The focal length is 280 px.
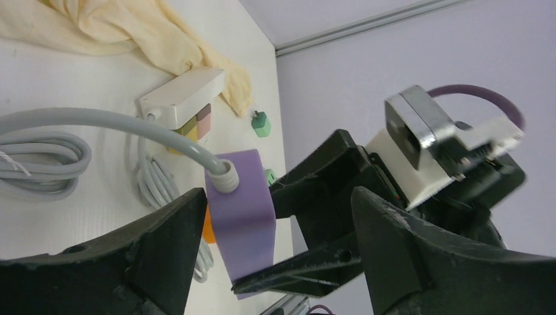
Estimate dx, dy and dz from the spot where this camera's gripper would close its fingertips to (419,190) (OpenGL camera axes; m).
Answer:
(0.093, -0.003, -0.039)

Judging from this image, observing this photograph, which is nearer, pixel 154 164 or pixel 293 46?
pixel 154 164

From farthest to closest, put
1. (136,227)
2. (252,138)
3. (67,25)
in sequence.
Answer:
(252,138), (67,25), (136,227)

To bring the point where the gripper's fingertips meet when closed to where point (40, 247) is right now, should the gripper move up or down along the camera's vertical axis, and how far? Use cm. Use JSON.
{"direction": "down", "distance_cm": 5.4}

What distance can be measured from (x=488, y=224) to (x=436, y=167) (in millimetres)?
150

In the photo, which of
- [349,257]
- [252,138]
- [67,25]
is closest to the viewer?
[349,257]

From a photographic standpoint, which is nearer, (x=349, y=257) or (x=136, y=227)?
(x=136, y=227)

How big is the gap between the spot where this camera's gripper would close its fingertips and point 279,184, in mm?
76

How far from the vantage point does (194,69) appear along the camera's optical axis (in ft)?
1.43

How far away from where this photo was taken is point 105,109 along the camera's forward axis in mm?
303

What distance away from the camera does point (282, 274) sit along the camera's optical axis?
0.19m

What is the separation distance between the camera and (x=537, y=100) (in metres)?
0.67

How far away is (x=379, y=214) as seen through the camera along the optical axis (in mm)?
108

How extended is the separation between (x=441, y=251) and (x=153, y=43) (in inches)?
14.76

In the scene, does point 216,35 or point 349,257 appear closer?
point 349,257

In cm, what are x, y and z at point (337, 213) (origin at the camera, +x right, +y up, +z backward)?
(4.4, -4.4, -22.8)

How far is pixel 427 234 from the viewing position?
85 millimetres

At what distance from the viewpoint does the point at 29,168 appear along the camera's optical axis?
22.2cm

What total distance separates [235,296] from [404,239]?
451 millimetres

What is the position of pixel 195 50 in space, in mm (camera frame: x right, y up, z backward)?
(-127, 159, -413)

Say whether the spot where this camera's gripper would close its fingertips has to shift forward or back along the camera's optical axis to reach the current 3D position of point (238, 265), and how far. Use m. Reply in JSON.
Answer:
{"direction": "forward", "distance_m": 0.027}

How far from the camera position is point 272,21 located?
0.80 metres

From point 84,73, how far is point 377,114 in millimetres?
709

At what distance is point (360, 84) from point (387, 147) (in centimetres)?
68.5

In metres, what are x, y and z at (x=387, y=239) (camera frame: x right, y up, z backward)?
(0.037, -0.029, -0.100)

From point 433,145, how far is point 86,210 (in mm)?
298

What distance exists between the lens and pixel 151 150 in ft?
1.16
